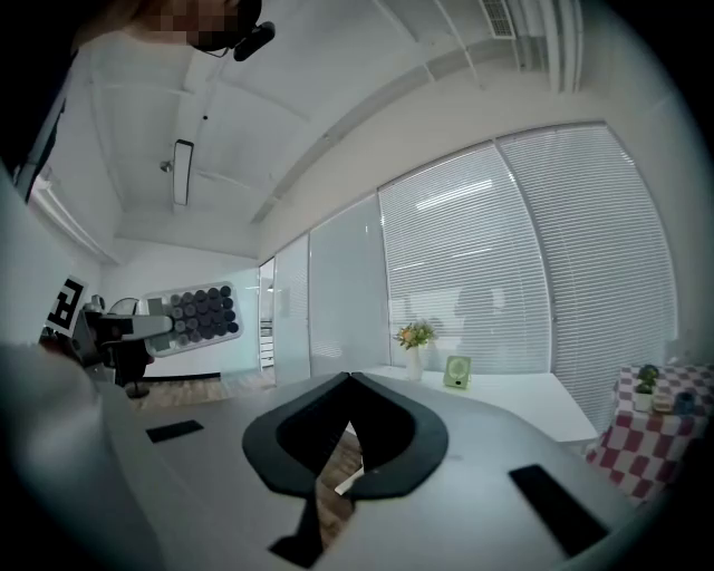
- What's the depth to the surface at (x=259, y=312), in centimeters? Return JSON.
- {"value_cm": 277.3}
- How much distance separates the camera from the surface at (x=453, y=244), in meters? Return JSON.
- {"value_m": 0.966}
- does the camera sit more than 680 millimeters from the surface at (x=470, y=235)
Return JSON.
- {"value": true}
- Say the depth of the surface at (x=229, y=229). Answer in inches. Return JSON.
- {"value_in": 102.7}
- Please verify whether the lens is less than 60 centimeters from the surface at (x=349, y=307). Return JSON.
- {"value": false}
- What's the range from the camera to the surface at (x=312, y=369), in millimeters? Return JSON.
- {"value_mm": 1716}
